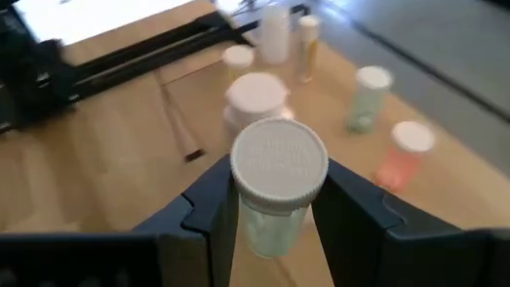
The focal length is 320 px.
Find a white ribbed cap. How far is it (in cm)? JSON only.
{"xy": [238, 56], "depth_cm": 28.4}
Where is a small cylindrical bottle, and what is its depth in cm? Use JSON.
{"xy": [310, 21], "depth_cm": 29.6}
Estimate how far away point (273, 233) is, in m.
0.100
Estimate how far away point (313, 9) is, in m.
2.333
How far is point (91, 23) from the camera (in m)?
2.321
